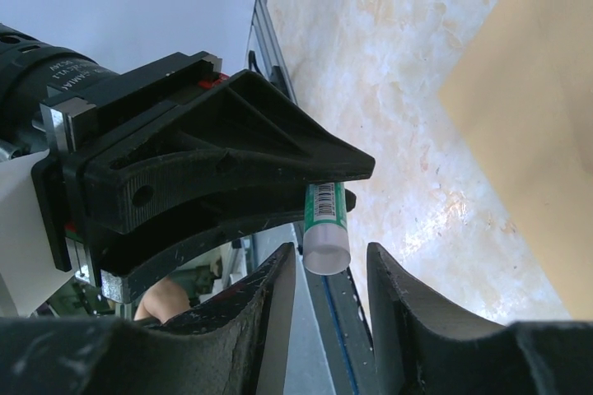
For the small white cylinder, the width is 17 millimetres.
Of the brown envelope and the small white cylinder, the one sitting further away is the brown envelope.
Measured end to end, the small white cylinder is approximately 42 millimetres.
